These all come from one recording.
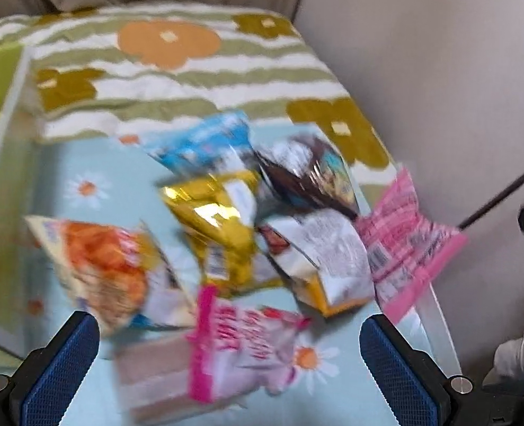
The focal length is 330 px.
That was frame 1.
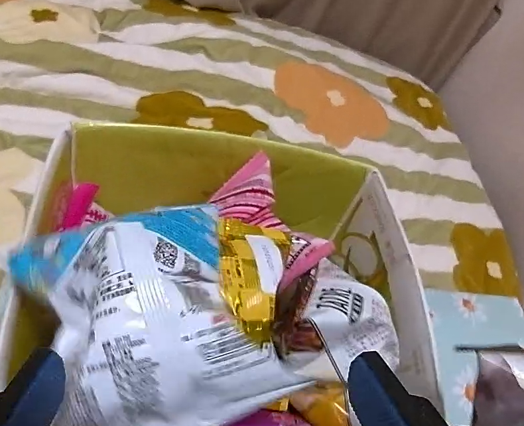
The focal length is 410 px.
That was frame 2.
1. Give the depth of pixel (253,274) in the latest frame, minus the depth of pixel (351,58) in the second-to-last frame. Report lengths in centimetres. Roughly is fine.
-78 centimeters
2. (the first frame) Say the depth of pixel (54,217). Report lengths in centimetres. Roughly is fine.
About 28 centimeters
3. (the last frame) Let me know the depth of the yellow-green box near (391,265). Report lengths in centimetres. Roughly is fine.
About 30 centimeters
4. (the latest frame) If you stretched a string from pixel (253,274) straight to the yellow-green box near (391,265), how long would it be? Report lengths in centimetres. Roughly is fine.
About 13 centimeters
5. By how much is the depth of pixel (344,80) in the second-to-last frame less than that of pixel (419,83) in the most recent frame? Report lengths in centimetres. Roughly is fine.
20 centimeters
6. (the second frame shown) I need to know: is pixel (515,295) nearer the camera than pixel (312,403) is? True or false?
False
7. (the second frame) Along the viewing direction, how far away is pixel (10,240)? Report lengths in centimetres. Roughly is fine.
About 48 centimeters
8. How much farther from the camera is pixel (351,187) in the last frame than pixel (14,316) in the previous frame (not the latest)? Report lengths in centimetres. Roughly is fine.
15 centimeters
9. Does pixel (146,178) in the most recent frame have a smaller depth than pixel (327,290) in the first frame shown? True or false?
False
